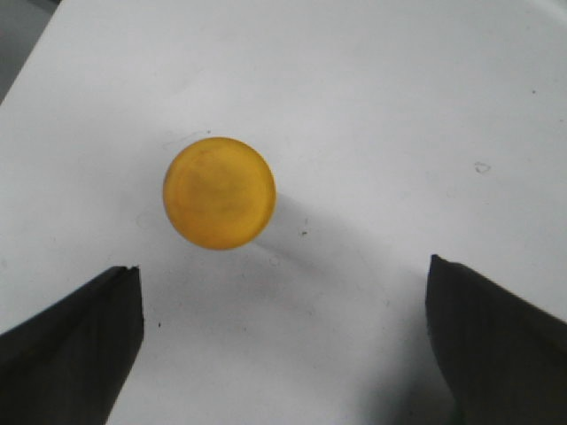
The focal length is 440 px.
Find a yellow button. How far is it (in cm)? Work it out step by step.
Position in the image: (219, 186)
Edges: (169, 168), (270, 218)
Size in the image = sqrt((270 - 169)**2 + (218 - 168)**2) = 113 px
Physical size ~ 3.8 cm
Distance from the camera = focal length * physical size / size in the image = 440 * 3.8 / 113 = 14.8 cm
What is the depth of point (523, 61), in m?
0.25
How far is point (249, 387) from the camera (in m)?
0.22
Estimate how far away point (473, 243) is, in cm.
24.5
